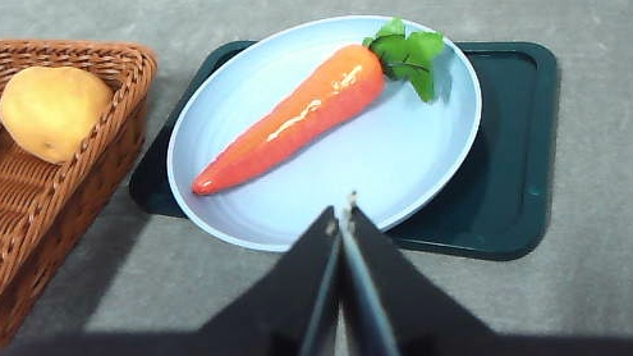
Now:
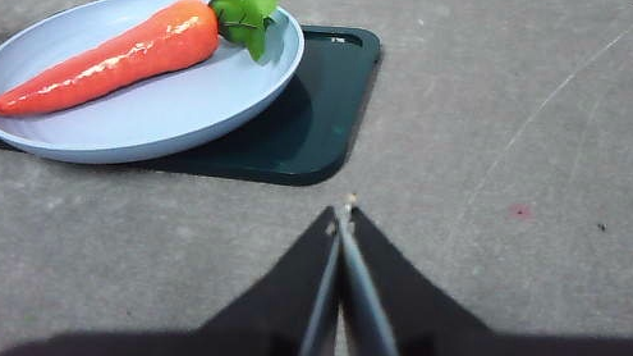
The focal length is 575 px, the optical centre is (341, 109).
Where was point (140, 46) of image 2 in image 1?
[312, 106]
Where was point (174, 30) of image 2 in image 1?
[341, 84]
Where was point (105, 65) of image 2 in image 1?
[283, 131]
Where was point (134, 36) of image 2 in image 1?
[305, 95]
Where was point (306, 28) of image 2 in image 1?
[468, 48]
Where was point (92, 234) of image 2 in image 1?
hidden
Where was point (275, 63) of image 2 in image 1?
[445, 102]
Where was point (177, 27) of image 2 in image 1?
[343, 80]
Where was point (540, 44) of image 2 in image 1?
out of view
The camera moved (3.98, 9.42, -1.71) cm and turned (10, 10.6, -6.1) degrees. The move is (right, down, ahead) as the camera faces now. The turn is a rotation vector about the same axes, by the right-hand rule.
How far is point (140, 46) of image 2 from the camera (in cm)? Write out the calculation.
Match in image 1: (312, 106)
Lens distortion: small
Without the rotation = (312, 106) rotated by (-10, -10.6, 6.1) degrees = (197, 200)
Shift in y = 200 - 46 = 154 px
Pixels from centre = 200 - 109 = 91 px
Depth = (focal length × move down - pixels from centre × move ahead) / shift = (575 × 9.42 - 91 × (-1.71)) / 154 = (5416.5 - (-155.61)) / 154 = 5572.11 / 154 = 36.2 cm
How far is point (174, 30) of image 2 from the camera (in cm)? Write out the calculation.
Match in image 1: (341, 84)
Lens distortion: small
Without the rotation = (341, 84) rotated by (-10, -10.6, 6.1) degrees = (230, 180)
Shift in y = 180 - 30 = 150 px
Pixels from centre = 180 - 109 = 71 px
Depth = (focal length × move down - pixels from centre × move ahead) / shift = (575 × 9.42 - 71 × (-1.71)) / 150 = (5416.5 - (-121.41)) / 150 = 5537.91 / 150 = 36.9 cm
